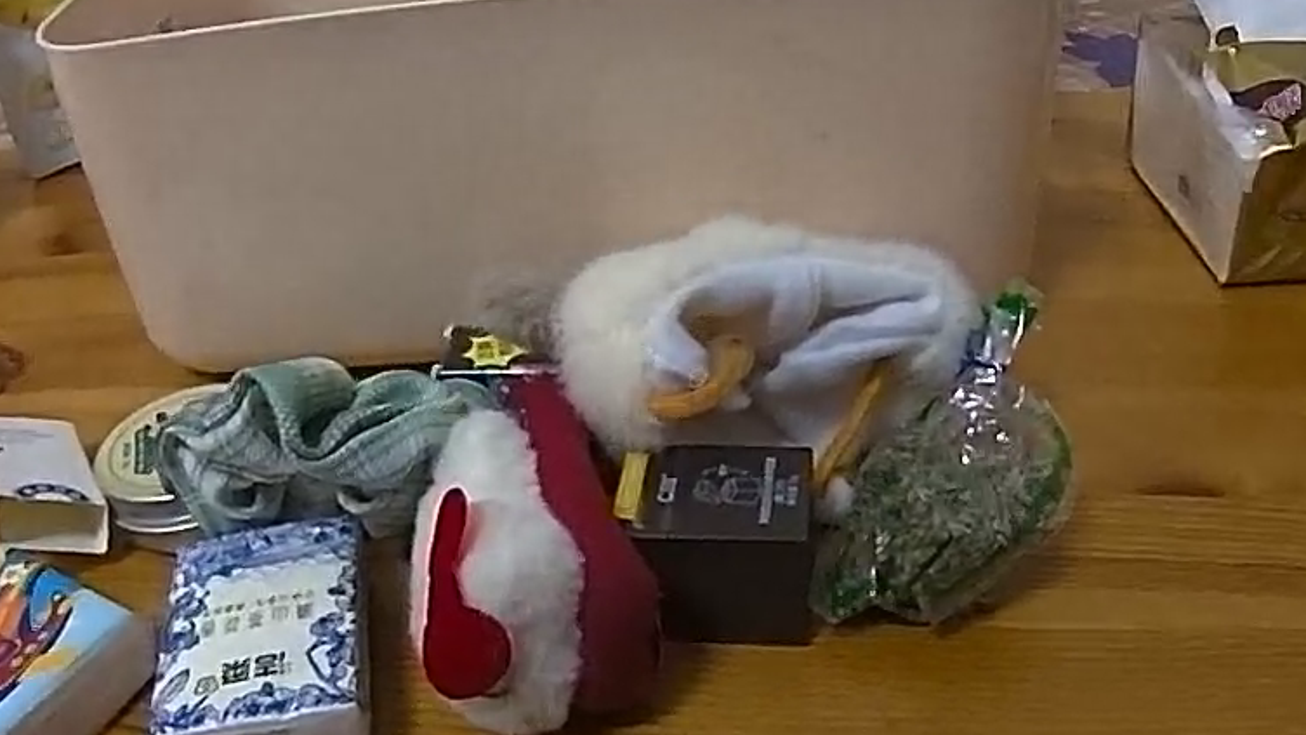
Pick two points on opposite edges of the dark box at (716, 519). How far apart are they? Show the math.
Physical size ~ 4.3 cm
Endpoints: (715, 445), (718, 642)
Size in the image = sqrt((718 - 715)**2 + (642 - 445)**2) = 197 px
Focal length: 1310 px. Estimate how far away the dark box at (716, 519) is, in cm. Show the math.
Depth = focal length * physical size / size in the image = 1310 * 4.3 / 197 = 28.6 cm
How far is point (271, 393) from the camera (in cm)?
25.9
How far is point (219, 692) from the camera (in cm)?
25.5
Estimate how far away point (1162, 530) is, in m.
0.31
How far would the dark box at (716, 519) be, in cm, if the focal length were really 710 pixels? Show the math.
Depth = focal length * physical size / size in the image = 710 * 4.3 / 197 = 15.5 cm
